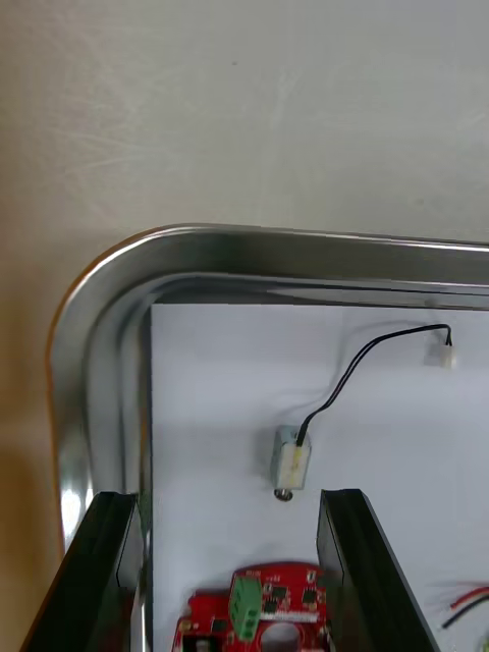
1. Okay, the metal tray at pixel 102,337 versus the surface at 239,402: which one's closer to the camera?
the metal tray at pixel 102,337
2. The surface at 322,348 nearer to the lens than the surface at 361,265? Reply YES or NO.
NO
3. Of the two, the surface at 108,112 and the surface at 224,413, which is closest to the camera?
the surface at 108,112
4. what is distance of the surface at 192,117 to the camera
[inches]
4.6 inches
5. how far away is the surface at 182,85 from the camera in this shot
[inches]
4.5 inches
